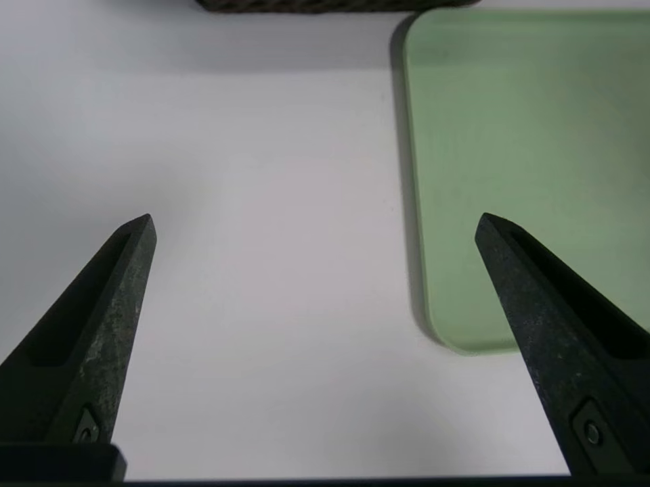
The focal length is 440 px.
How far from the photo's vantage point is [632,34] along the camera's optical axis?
0.392 metres

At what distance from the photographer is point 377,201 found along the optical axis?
34.1 cm

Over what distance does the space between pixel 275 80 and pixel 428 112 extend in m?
0.124

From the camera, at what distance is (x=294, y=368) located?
319 mm

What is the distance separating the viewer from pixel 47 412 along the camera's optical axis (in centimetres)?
6.2

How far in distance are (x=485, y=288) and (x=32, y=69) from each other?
0.384 meters

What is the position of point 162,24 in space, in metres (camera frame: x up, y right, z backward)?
(0.172, -0.127, -0.328)

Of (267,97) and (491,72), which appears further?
(491,72)

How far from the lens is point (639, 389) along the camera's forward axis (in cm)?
7.5

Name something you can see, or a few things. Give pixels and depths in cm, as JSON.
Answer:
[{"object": "tray", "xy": [565, 172], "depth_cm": 36.9}]

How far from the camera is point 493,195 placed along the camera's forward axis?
0.357 meters

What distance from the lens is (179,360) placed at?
0.305 metres

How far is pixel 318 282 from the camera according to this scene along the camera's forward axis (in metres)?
0.328

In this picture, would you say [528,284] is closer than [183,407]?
Yes

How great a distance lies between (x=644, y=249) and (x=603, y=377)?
0.360 m

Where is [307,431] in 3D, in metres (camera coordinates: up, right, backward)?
(-0.136, -0.013, -0.316)

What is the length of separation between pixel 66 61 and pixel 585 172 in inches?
16.48

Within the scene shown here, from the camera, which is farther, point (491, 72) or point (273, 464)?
point (491, 72)
